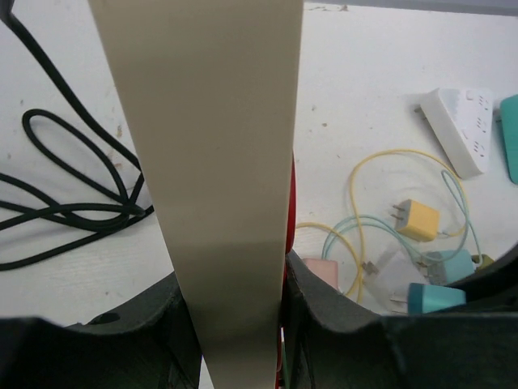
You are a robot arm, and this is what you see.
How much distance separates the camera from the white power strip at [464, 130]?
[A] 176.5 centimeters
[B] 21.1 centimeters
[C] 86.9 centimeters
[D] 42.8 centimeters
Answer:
[D] 42.8 centimeters
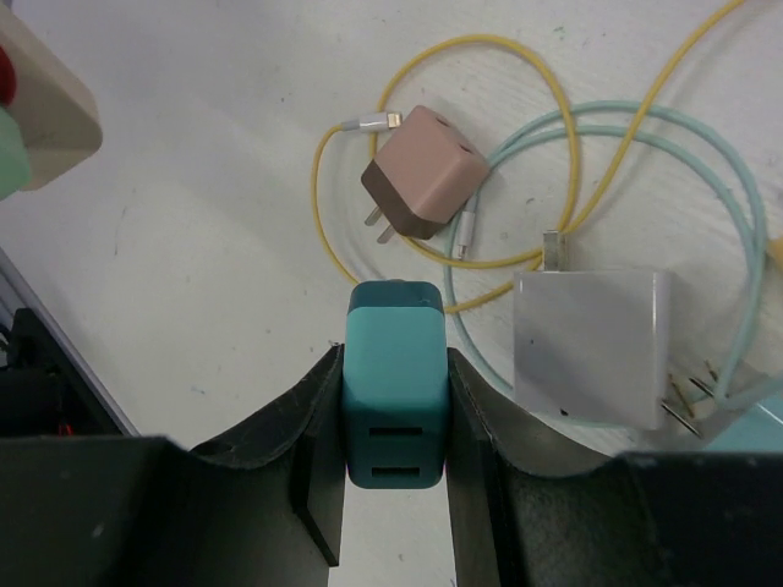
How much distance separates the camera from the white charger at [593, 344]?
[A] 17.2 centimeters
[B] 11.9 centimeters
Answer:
[A] 17.2 centimeters
